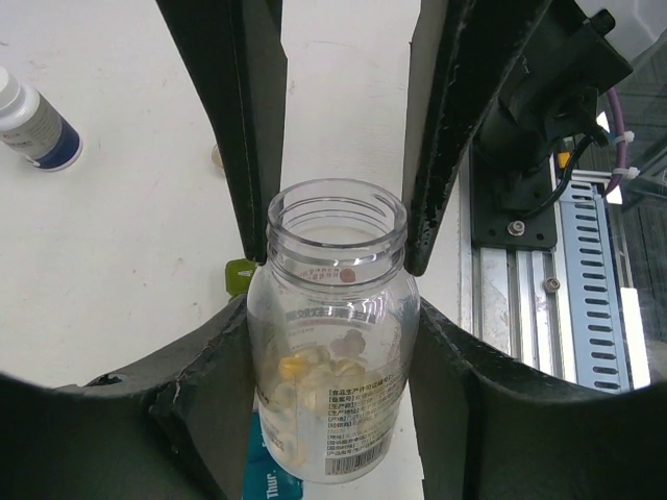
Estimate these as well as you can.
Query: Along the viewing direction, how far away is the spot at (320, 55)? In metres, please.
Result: 0.427 m
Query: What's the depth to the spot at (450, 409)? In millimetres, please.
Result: 86 mm
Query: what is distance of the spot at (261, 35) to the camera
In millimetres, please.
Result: 84 mm
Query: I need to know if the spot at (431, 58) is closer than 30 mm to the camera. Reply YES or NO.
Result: NO
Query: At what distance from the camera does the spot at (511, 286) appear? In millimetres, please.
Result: 334 mm
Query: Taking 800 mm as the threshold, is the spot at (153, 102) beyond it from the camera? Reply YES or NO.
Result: NO
